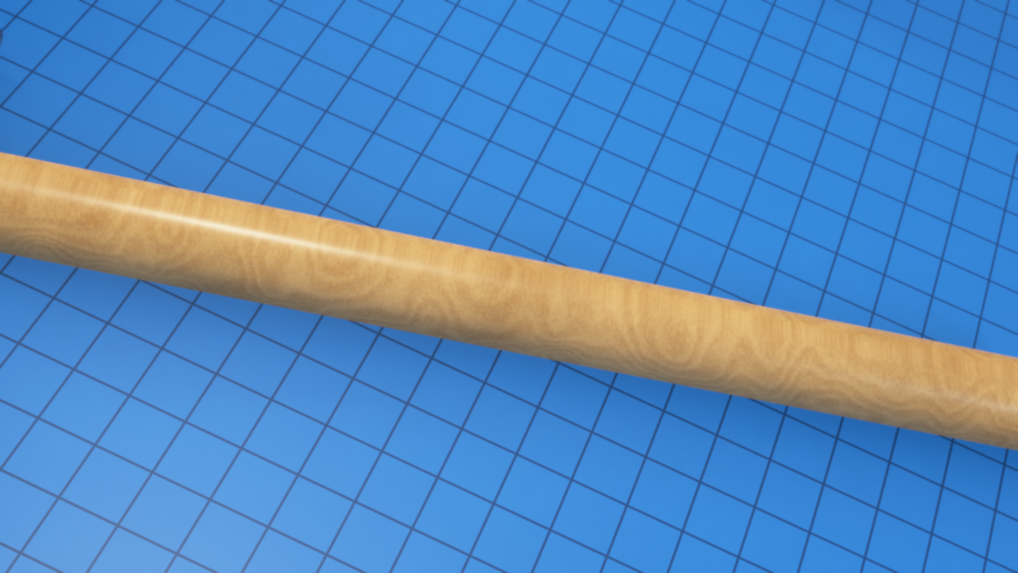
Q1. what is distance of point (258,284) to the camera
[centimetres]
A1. Judging by eye, point (258,284) is 33.6 cm from the camera.

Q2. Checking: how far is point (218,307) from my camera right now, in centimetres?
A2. The depth of point (218,307) is 35.0 cm.

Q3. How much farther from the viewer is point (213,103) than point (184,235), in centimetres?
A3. From the viewpoint, point (213,103) is farther than point (184,235) by approximately 5.5 cm.

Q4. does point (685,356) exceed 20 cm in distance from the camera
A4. yes

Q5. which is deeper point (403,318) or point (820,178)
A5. Of point (403,318) and point (820,178), the one sitting further away is point (820,178).

